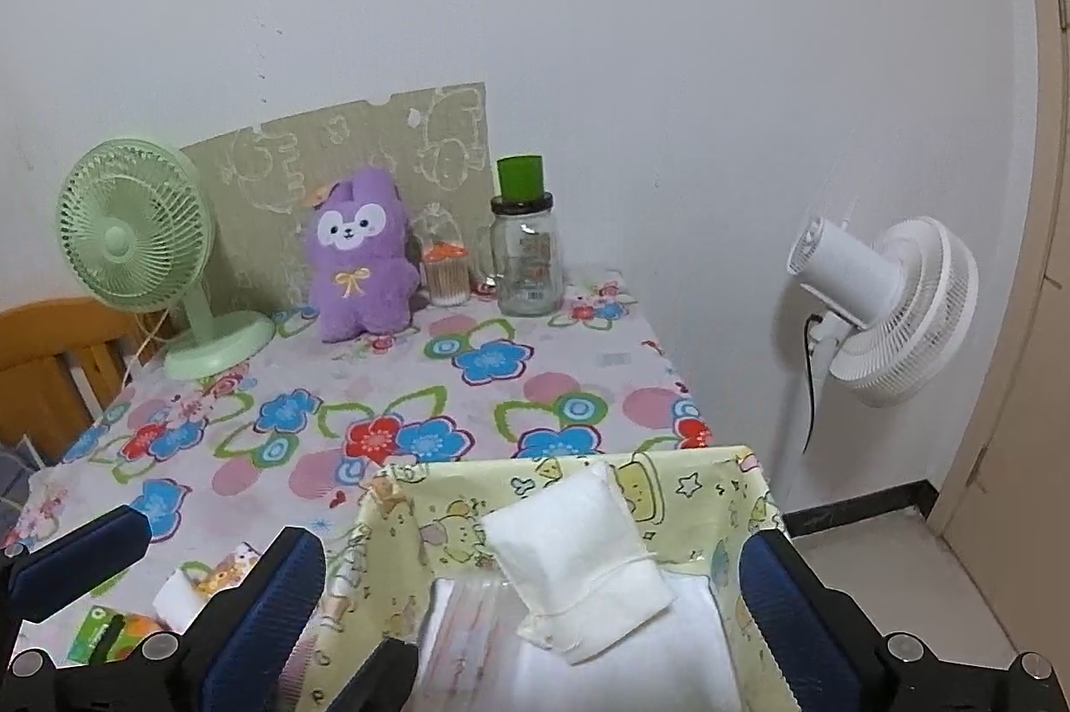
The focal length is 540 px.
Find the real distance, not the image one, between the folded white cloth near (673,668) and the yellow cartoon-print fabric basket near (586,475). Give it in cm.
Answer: 11.7 cm
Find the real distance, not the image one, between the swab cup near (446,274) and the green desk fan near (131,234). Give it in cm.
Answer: 39.1 cm
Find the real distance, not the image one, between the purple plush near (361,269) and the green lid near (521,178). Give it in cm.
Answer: 21.6 cm
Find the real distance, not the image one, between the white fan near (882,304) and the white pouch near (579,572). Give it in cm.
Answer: 59.8 cm
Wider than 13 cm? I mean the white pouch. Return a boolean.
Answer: false
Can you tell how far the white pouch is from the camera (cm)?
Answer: 24.3 cm
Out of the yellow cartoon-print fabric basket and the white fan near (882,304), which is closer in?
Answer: the yellow cartoon-print fabric basket
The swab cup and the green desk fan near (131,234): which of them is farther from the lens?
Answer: the swab cup
